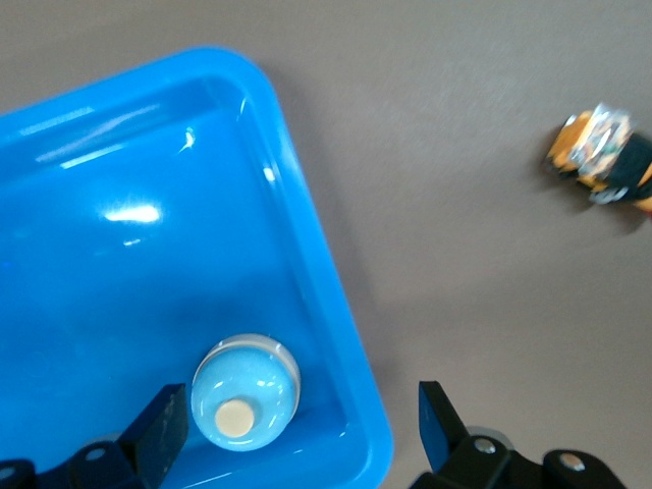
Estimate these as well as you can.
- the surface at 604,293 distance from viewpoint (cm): 24
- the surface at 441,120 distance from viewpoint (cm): 23
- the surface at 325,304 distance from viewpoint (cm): 21
